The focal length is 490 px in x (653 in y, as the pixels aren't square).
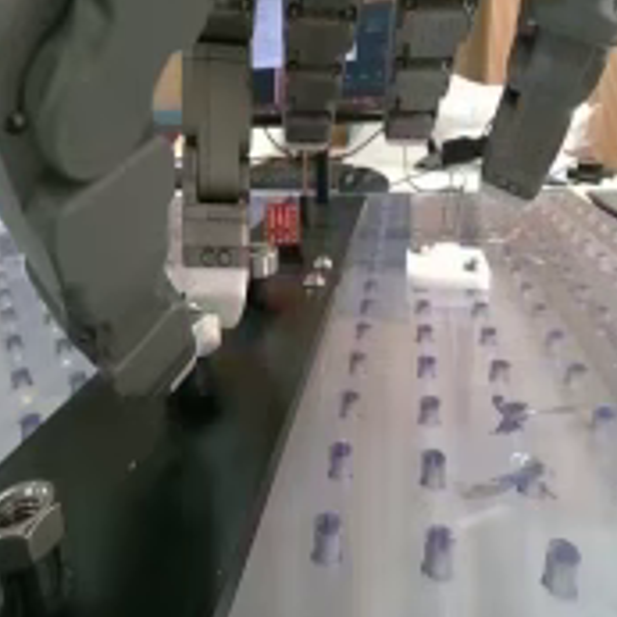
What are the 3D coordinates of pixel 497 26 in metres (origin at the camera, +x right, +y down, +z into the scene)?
(0.863, -0.970, 2.232)

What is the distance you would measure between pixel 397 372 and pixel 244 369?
2.05 inches

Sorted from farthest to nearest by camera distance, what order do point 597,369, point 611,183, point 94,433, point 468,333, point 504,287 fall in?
1. point 611,183
2. point 504,287
3. point 468,333
4. point 597,369
5. point 94,433

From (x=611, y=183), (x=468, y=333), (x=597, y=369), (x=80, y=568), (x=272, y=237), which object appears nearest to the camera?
(x=80, y=568)

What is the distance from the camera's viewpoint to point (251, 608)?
9.3 cm

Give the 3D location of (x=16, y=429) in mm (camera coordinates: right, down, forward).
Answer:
(-91, 29, 150)

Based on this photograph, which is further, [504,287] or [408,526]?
[504,287]

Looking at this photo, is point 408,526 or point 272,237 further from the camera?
point 272,237

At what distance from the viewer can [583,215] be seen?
0.346 m

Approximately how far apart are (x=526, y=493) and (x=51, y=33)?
117 millimetres

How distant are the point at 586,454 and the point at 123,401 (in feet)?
0.423

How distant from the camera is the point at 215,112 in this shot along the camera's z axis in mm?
135

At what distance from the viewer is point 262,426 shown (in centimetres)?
13.3

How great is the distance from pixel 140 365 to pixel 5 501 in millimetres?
30

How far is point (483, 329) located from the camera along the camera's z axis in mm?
193

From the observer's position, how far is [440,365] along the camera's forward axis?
0.171 metres

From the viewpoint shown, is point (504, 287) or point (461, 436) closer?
point (461, 436)

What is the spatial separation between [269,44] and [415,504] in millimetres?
1093

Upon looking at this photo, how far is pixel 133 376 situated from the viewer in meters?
0.097

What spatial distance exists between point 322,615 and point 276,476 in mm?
37

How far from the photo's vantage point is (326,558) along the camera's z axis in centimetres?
10.3

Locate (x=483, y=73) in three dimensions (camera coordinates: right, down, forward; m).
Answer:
(0.825, -0.838, 2.311)

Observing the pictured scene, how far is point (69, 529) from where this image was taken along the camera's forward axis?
0.102 m
